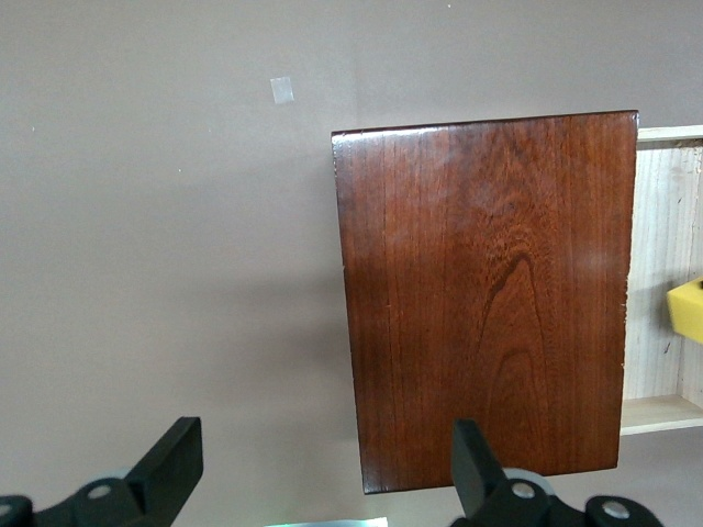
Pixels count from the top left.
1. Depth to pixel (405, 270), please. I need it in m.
Around 0.370 meters.
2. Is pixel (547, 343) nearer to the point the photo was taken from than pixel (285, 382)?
Yes
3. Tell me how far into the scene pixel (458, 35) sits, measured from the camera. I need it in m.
The camera is 0.528 meters from pixel (458, 35).
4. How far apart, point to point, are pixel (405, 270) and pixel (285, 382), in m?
Just about 0.328 meters.
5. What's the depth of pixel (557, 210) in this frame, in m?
About 0.365 meters.
